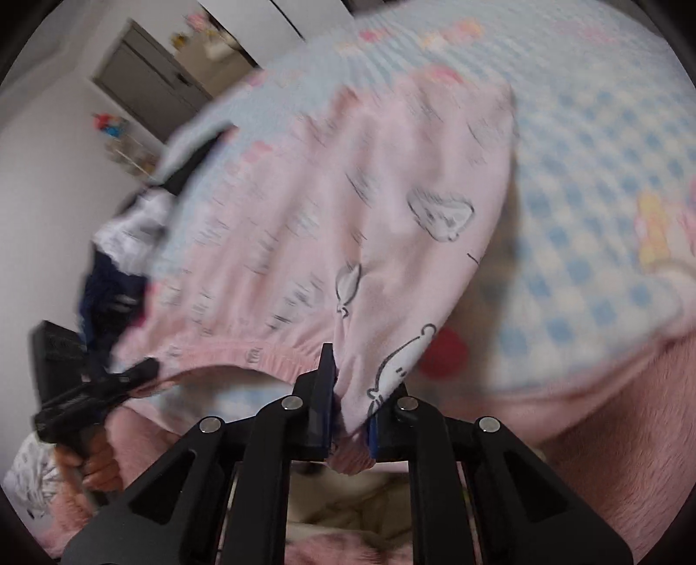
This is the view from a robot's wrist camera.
Looking at this photo, is the spot at (256,74) or the spot at (243,146) farther from where the picture was taken?
the spot at (256,74)

Find which of the spot at (149,197) and the spot at (524,177) lies farther from the camera.
the spot at (149,197)

Compute the norm of the vector from the spot at (524,177) to the spot at (285,190). Give it in cm. No need to be exact. Don't use digits.
twenty-three centimetres

how far is the spot at (549,375) from the spot at (516,257) in real life
Give it in cm. No need to be exact. Don't use digits.
seven centimetres

Which object lies further away from the lens, the spot at (285,190) or the spot at (549,375)?
the spot at (285,190)

Tell me the distance between the spot at (256,74) and the spot at (149,197). Give it in cm. No need to be exact. Don't use digits.
ninety-eight centimetres

How far does the camera sit from the spot at (516,257)? Give it in cm. No need to be exact. Don't use digits.
thirteen centimetres

